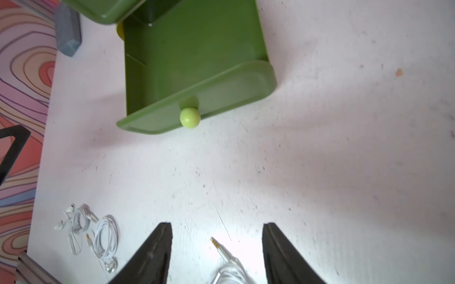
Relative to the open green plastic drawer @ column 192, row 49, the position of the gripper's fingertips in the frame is lower.
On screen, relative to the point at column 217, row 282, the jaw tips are higher.
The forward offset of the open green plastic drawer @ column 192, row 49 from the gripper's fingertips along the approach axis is 8.1 in.
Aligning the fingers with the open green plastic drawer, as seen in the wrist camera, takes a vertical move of 3.8 in up.
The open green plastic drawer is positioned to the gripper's left.
